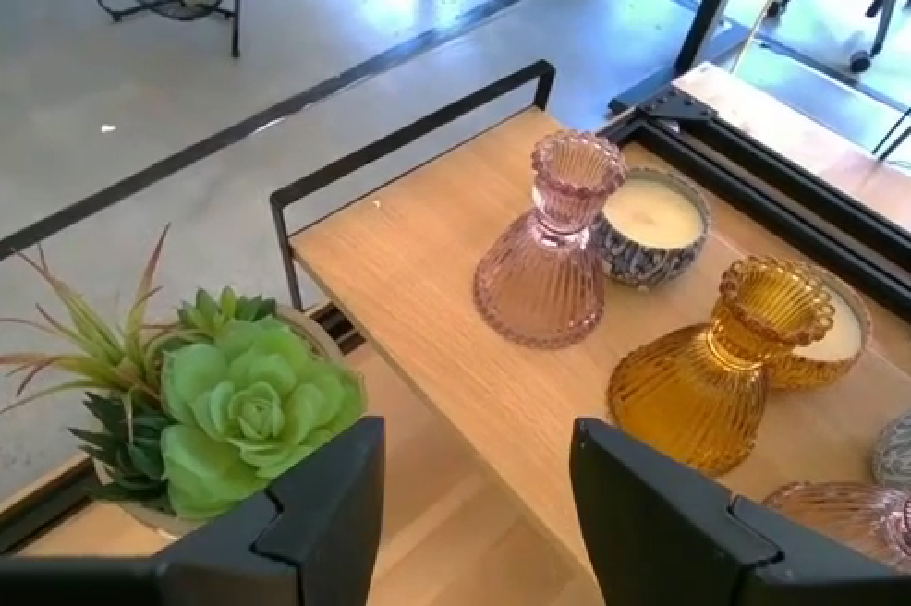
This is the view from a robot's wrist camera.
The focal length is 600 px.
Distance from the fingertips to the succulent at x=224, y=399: seven inches.
